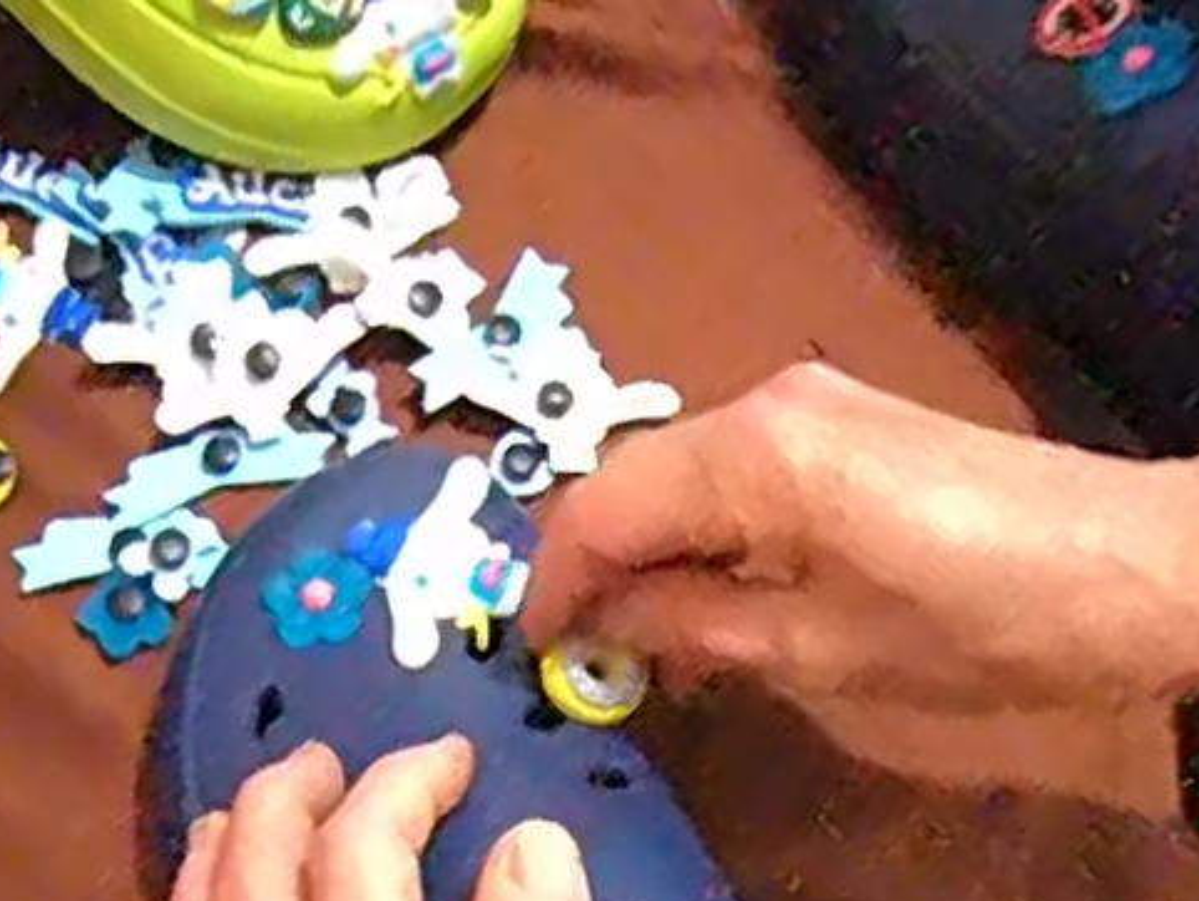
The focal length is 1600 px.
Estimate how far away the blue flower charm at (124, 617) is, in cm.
43.5
